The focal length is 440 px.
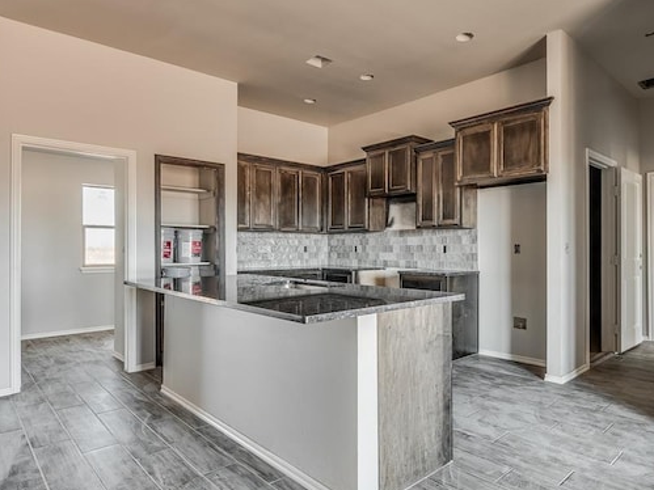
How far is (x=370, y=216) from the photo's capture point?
5.80 m

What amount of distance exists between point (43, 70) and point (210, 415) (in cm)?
331

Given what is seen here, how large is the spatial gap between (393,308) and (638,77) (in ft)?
15.9

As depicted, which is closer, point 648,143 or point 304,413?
point 304,413

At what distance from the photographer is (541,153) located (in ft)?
12.4

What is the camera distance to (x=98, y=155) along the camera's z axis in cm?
429

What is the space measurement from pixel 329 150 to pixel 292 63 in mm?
2532

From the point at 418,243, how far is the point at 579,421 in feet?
9.55

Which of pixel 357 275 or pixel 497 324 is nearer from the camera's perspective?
pixel 497 324

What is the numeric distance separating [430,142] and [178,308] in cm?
351

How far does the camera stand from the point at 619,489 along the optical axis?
6.87 ft

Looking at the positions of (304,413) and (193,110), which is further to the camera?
(193,110)

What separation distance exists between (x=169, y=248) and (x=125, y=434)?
2.27 metres

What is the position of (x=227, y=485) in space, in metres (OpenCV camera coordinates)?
(-0.50, 1.22, 2.24)

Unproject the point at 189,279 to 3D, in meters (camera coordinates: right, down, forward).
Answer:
(-1.12, 0.29, 3.66)

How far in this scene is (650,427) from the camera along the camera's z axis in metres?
2.81

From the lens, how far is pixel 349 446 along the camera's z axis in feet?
6.36

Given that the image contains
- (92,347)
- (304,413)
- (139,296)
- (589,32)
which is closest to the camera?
(304,413)

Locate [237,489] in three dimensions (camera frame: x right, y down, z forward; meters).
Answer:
(-0.44, 1.21, 2.19)

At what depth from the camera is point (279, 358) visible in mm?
2365

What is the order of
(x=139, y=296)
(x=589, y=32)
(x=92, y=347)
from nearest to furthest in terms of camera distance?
(x=589, y=32), (x=139, y=296), (x=92, y=347)

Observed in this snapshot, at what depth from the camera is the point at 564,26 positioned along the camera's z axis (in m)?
3.70

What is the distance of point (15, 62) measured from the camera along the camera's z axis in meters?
3.84
